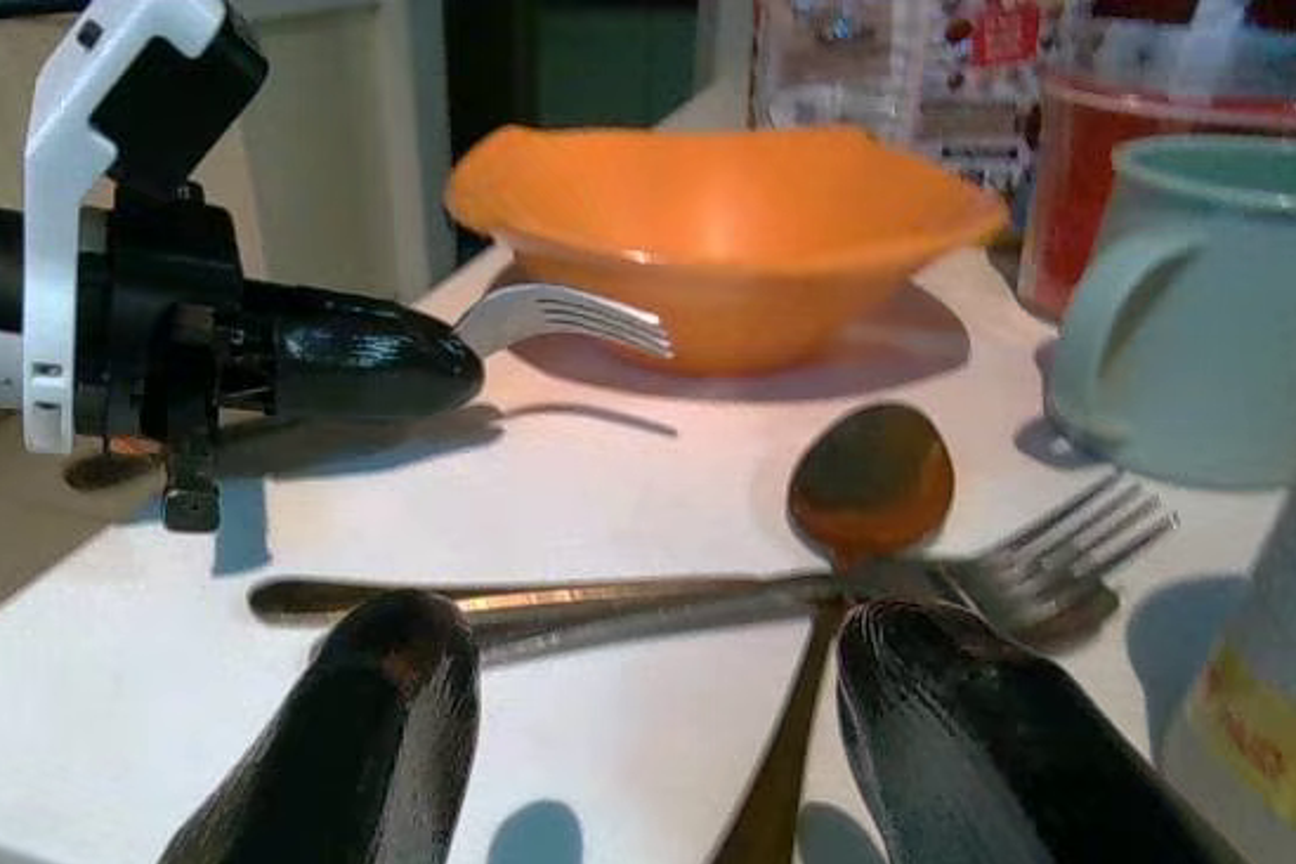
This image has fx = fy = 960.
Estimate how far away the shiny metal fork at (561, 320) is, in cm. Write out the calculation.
True span ~ 5.6 cm
Opposite edges: (461, 319), (659, 321)
Span in pixels = sqrt((659 - 461)**2 + (321 - 319)**2) = 198 px
Distance from the camera = focal length * true span / span in pixels = 960 * 5.6 / 198 = 27.2 cm
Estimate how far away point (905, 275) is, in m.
0.28
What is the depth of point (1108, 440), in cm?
26.2
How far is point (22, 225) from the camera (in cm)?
20.8
